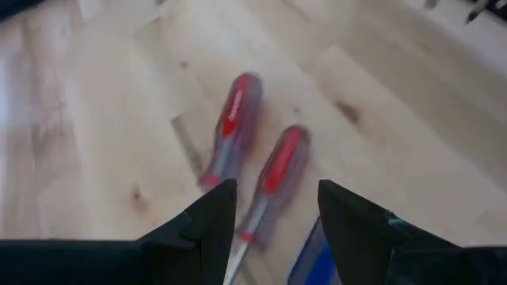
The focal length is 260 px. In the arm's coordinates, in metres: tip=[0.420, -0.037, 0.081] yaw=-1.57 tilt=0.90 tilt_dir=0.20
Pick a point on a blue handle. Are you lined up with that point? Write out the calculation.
Blue handle: at (308, 257)
Going straight down, the gripper lands at: (297, 226)
Error right in the image: about 0.007 m
Error up in the image: about -0.023 m
Image right, in the arm's axes = (cos(yaw), sin(yaw)) = (cos(-1.57), sin(-1.57)) = (0.001, -1.000)
Image up, in the arm's axes = (-sin(yaw), cos(yaw)) = (1.000, 0.001)
Move = error right * image right + error up * image up = 0.007 * (0.001, -1.000) + (-0.023) * (1.000, 0.001) = (-0.023, -0.007) m
Goal = tip + move = (0.420, -0.037) + (-0.023, -0.007) = (0.397, -0.044) m
Distance to move = sqrt((-0.023)^2 + (-0.007)^2) = 0.024 m
Lined up (within 0.02 m)? 0.024 >= 0.02, so no
